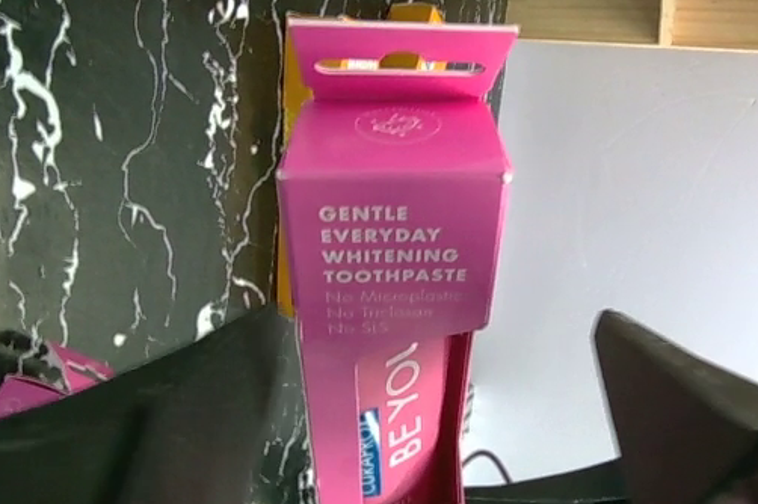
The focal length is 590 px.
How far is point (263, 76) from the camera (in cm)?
33.4
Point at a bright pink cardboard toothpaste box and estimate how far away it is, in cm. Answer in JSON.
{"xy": [393, 174], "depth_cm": 9.7}
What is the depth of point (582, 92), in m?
0.84
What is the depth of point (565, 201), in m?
0.86
